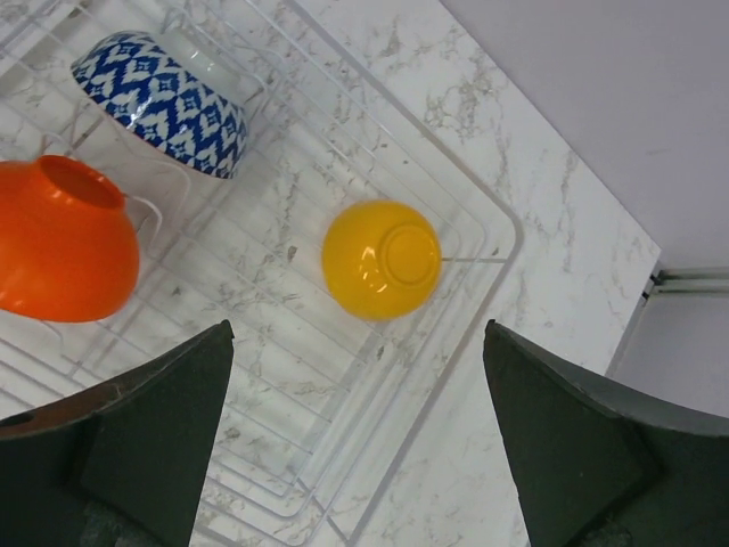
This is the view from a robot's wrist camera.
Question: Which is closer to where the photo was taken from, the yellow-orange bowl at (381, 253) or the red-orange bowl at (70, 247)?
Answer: the red-orange bowl

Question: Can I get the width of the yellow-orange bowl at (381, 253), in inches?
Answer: around 3.9 in

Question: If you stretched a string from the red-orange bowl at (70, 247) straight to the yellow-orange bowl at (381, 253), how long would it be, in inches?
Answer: around 8.1 in

